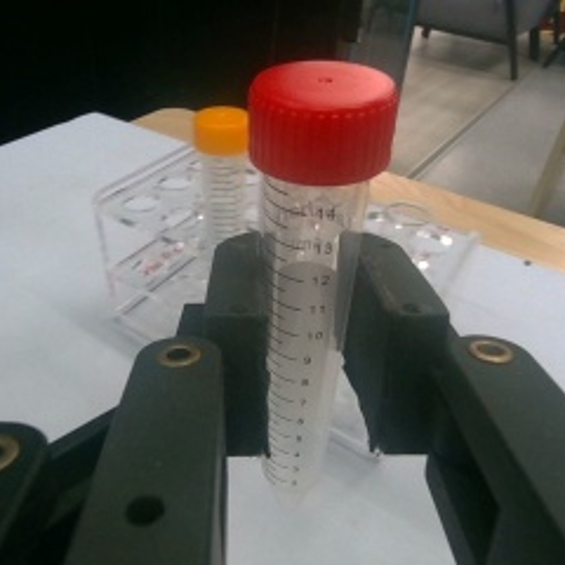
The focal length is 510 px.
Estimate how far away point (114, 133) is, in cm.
46.1
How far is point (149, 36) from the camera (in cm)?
133.7
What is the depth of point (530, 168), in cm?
201.0
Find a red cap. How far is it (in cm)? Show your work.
Location: (321, 102)
Edges: (250, 123), (394, 123)
Apparent span = 394 − 250 = 144 px
Real span ≈ 1.9 cm
Depth = focal length × real span ÷ apparent span = 510 × 1.9 ÷ 144 = 6.7 cm
